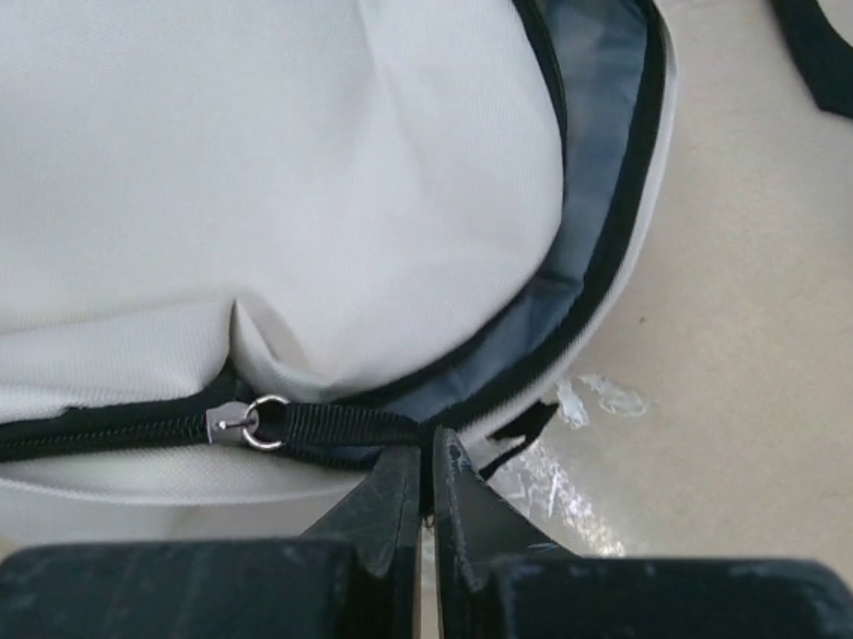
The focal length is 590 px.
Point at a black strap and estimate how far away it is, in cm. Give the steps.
Position in the image: (837, 74)
Edge pixels: (812, 93), (852, 46)
Size in the image = √((852 - 812)² + (93 - 46)²) = 62 px
True size ≈ 3.0 cm
Distance from the camera = focal length × true size / size in the image = 590 × 3.0 / 62 = 28.5 cm
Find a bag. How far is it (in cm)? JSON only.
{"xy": [309, 233], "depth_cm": 16.1}
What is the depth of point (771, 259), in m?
0.270
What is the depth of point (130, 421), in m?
0.137
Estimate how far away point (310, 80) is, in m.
0.169
